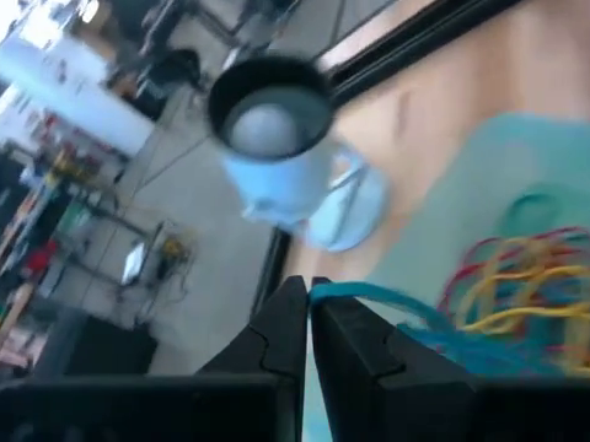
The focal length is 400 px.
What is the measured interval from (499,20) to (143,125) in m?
5.14

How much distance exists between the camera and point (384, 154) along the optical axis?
46.1cm

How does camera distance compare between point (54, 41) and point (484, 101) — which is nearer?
point (484, 101)

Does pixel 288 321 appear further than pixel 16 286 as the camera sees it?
No

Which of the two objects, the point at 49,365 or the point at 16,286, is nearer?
the point at 49,365

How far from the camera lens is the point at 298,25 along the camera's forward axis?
3.85 meters

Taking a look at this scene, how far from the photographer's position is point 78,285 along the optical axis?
11.451ft

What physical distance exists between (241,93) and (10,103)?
4.95 m

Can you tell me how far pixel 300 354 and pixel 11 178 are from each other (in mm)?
3191

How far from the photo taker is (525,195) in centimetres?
30.6

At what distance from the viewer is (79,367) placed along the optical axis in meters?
2.19

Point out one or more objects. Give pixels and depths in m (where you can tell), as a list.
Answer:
- mint-green bin (515, 160): 0.328 m
- teal rubber band (380, 295)

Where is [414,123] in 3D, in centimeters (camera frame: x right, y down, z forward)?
(13.2, -10.8, 44.9)

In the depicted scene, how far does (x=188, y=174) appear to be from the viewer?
3735mm

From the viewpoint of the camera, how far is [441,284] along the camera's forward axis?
319 mm

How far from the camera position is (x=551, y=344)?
0.748ft

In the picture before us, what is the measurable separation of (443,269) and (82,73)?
5185 mm

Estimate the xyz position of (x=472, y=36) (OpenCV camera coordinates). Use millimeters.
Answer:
(196, -205, 452)
